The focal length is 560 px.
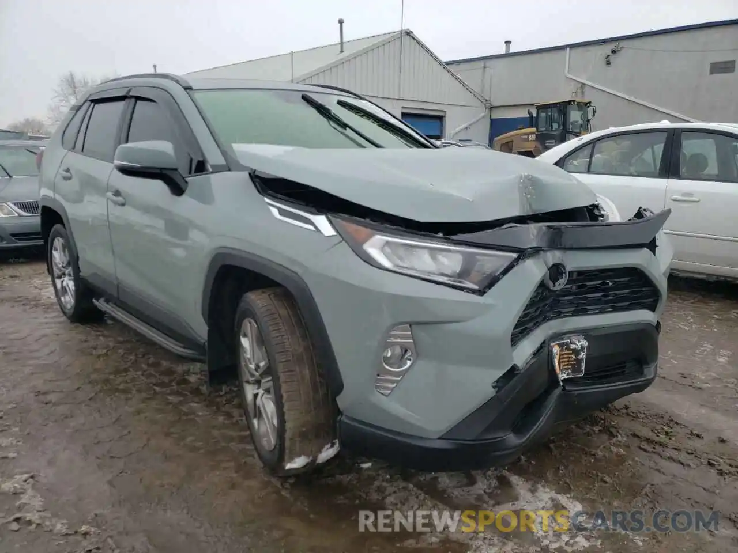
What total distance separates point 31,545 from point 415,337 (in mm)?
1536

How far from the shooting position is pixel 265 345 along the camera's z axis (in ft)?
6.78

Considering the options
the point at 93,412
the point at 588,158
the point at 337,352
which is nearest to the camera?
the point at 337,352

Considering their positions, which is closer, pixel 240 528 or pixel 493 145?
pixel 240 528

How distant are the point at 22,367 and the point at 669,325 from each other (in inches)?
178

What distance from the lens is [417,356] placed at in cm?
175

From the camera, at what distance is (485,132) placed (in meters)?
28.3

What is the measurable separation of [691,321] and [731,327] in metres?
0.27

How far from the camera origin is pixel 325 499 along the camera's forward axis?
2.20 meters

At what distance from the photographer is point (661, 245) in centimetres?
238

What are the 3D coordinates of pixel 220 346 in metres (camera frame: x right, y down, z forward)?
(-0.66, 0.31, 2.51)

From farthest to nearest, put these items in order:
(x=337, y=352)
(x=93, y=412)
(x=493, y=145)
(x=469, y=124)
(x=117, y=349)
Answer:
1. (x=469, y=124)
2. (x=493, y=145)
3. (x=117, y=349)
4. (x=93, y=412)
5. (x=337, y=352)

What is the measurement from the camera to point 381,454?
185 centimetres

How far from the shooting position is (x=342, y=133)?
298cm

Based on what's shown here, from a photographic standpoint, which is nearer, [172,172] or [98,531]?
[98,531]

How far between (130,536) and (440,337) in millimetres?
1333

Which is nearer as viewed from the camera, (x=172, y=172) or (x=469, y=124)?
(x=172, y=172)

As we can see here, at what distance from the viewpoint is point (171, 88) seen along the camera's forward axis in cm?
295

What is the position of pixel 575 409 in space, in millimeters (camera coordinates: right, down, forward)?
(727, 469, 1983)

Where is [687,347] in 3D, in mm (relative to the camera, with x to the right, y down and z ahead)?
(2172, 486, 3846)

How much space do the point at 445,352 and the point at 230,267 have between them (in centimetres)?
104

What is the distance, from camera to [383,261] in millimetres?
1774

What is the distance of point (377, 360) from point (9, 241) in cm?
643
